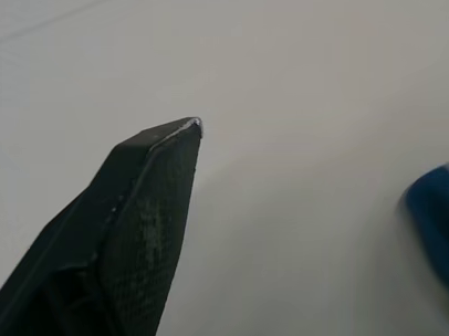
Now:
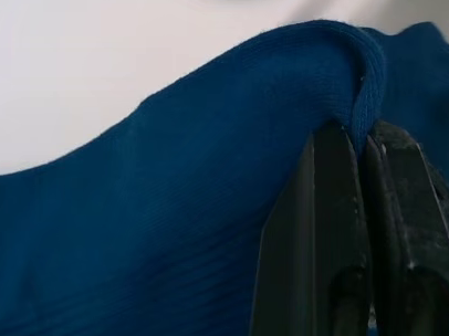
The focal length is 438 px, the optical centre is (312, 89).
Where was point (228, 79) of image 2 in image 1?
moved
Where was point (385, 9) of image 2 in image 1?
out of view
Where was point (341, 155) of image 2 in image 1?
on the gripper
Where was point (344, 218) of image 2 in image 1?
on the gripper
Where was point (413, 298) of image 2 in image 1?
on the gripper
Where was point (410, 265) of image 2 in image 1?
on the gripper
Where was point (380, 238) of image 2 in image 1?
on the gripper
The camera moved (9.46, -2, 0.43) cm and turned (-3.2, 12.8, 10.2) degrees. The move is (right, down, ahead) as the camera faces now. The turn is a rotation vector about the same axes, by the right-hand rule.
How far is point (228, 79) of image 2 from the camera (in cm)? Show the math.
Same point in image 1: it moved, so can't triangulate
Depth by eye ~ 10.5 cm
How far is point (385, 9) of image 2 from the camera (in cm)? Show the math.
Same point in image 1: out of view, so can't triangulate
Depth by eye ~ 25.9 cm
